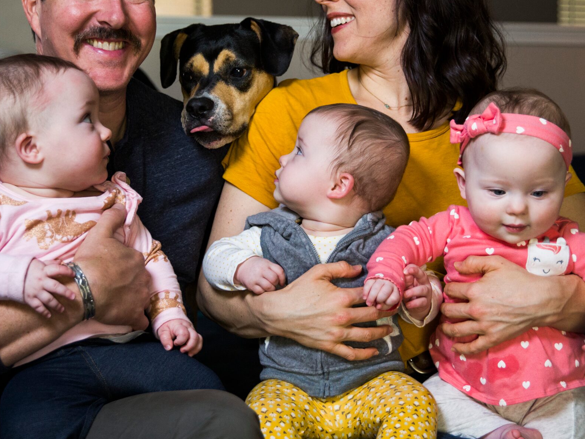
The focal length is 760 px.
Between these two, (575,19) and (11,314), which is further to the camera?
(575,19)

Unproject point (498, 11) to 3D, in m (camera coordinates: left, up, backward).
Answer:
(-2.29, 2.31, -8.57)

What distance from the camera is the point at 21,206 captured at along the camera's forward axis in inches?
46.9

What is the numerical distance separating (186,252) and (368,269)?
16.6 inches

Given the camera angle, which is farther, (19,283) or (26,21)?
(26,21)

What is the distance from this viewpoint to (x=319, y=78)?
5.65 feet

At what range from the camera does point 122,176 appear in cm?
140

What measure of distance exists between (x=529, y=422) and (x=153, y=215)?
2.59ft

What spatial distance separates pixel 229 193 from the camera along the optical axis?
157 cm

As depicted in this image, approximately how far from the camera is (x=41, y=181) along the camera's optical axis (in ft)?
4.01

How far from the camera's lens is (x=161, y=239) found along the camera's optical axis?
1.52 meters

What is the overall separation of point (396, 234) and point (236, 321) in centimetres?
34

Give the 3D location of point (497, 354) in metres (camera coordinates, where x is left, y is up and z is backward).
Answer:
(-0.36, -0.23, -1.35)

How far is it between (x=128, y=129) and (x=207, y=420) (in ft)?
2.20

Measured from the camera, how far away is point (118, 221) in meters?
1.29

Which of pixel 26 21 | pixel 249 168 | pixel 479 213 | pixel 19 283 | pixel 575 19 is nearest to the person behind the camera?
pixel 19 283

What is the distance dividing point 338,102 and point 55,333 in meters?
0.81

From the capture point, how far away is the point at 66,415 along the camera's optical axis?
1.11 meters

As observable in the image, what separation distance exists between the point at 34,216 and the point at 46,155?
10 centimetres

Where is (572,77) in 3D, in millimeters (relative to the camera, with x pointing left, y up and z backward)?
(-1402, 715, -3888)

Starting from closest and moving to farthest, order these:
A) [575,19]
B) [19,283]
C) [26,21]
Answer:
[19,283], [26,21], [575,19]

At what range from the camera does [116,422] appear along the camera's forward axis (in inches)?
44.3
